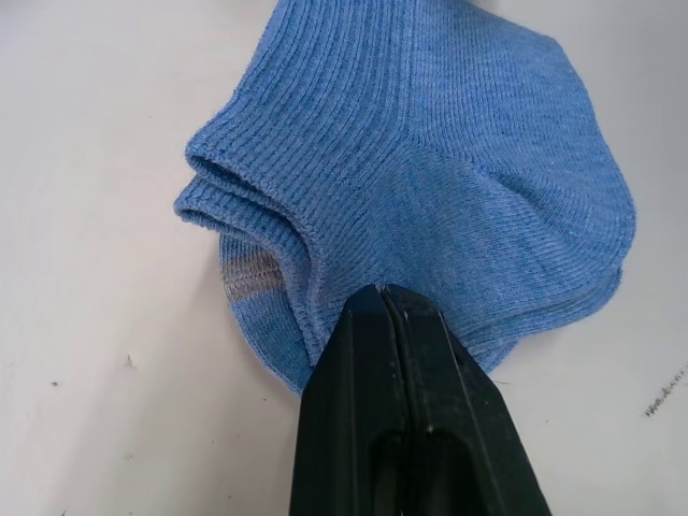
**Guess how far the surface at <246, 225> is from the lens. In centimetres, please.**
It's roughly 7.4 cm from the lens.

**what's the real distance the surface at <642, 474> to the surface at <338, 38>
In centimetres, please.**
Roughly 12.9 cm.

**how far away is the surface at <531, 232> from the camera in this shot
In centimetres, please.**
It's about 9.8 cm away.

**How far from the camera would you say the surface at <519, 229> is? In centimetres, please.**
9.8 cm or so.

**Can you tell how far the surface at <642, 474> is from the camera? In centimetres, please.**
Looks like 10.1 cm.

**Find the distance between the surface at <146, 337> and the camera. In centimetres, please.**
The camera is 11.2 cm from the surface at <146, 337>.

